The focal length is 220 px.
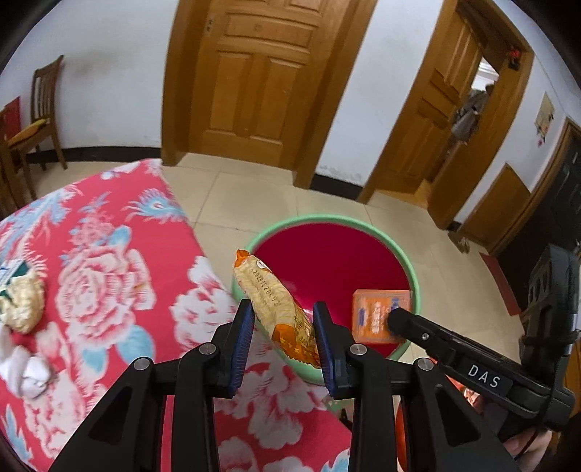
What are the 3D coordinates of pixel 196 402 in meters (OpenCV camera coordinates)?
(-0.025, 0.044, 0.049)

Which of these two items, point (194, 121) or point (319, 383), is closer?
point (319, 383)

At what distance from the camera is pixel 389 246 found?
1.039 ft

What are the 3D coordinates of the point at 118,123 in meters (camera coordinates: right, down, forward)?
(-1.083, -0.810, 0.978)

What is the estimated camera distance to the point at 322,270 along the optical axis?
0.413m

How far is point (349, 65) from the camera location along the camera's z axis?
0.825 metres

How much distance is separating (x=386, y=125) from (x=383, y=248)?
3.702 feet

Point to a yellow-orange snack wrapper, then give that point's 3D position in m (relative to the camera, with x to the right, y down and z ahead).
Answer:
[272,301], at (-0.007, 0.027, 0.114)

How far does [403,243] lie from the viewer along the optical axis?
1.341 meters

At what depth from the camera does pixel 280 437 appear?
0.397 ft

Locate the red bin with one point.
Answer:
(326, 217)

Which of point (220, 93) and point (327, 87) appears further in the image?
point (220, 93)

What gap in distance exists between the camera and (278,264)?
1.210 feet

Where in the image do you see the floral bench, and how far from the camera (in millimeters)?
[108, 254], 181 millimeters

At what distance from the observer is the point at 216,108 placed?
1.187 m

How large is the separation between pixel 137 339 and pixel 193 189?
115.9 cm

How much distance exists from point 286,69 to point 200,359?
1.451m

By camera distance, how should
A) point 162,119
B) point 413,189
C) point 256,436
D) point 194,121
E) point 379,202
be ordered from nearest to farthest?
1. point 256,436
2. point 162,119
3. point 194,121
4. point 379,202
5. point 413,189

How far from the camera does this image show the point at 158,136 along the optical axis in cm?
110.6

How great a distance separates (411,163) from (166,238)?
6.523ft
